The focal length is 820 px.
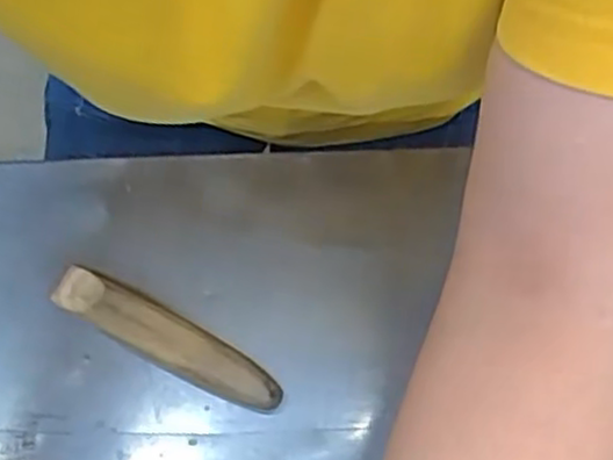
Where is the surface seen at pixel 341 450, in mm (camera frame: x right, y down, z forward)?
(18, 115, 429)

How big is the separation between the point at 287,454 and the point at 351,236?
0.410 ft

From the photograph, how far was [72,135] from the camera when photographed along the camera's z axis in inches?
23.00

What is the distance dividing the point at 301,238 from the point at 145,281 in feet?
0.296

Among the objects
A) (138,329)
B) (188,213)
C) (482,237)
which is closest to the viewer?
(482,237)

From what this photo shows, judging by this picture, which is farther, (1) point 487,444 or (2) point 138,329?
(2) point 138,329

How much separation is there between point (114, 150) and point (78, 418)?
0.664ft

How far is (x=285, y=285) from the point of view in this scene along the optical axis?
455 mm

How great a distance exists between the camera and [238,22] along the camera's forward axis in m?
0.289

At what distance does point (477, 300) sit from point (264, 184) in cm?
23.4

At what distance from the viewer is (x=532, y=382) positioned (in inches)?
9.80

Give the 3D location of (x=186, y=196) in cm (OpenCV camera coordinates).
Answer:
(-6.9, -1.9, 47.3)

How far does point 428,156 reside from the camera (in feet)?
1.542

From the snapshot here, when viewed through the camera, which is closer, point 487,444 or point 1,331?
point 487,444

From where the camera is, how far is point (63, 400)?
43.1 centimetres

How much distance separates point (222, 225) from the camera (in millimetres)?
466

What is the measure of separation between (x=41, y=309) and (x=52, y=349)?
24 mm

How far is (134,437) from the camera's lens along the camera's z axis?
426mm

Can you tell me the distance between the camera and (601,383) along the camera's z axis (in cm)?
24.4

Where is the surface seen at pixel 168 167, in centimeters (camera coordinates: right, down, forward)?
(-8.1, -3.7, 48.2)

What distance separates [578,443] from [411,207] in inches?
9.27

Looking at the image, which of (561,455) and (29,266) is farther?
(29,266)

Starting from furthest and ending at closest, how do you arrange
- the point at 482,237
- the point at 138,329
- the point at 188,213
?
the point at 188,213, the point at 138,329, the point at 482,237
